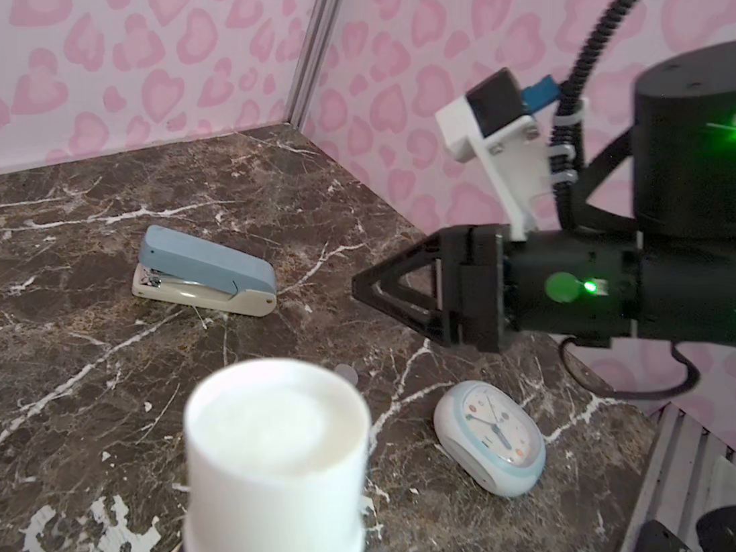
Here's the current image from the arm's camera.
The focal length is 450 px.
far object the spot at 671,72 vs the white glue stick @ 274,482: spot at 671,72
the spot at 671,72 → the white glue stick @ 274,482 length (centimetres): 24
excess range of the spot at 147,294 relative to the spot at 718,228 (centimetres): 20
